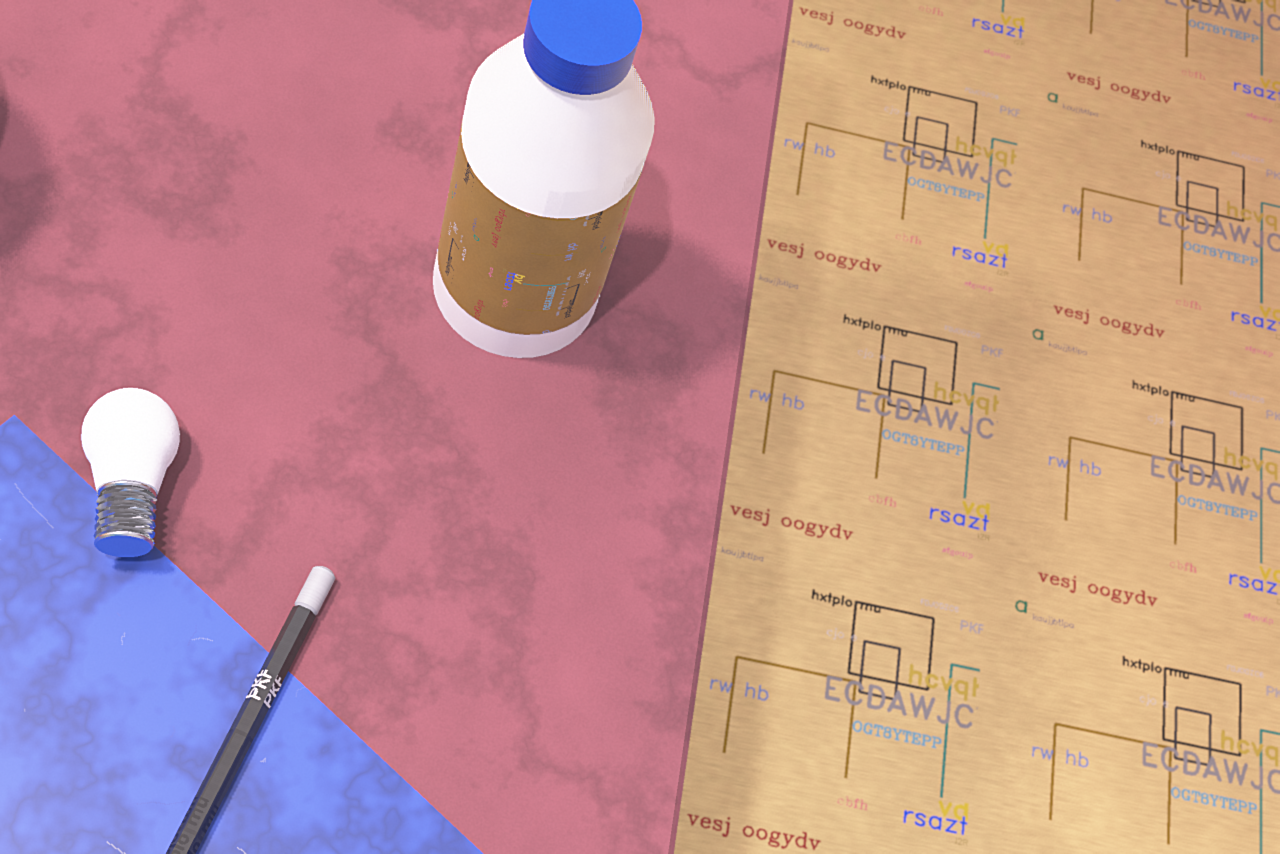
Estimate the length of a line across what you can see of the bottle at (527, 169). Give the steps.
Actual span ≈ 5.2 cm
Opposite edges: (456, 155), (634, 191)
Span in the image = √((634 − 456)² + (191 − 155)²) = 182 px
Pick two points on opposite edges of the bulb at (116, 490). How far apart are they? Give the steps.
Actual span ≈ 4.7 cm
Opposite edges: (101, 551), (141, 390)
Span in the image = √((141 − 101)² + (551 − 390)²) = 166 px
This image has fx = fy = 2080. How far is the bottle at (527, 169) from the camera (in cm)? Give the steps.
Distance = focal length × actual span / span in the image = 2080 × 5.2 / 182 = 59.4 cm
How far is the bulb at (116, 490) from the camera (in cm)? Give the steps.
Distance = focal length × actual span / span in the image = 2080 × 4.7 / 166 = 58.9 cm
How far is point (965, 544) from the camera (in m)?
1.52
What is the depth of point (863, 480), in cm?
152.6
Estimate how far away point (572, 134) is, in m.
0.56
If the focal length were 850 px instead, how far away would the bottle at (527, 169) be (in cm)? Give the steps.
Distance = focal length × actual span / span in the image = 850 × 5.2 / 182 = 24.3 cm
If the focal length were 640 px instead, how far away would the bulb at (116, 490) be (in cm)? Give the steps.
Distance = focal length × actual span / span in the image = 640 × 4.7 / 166 = 18.1 cm
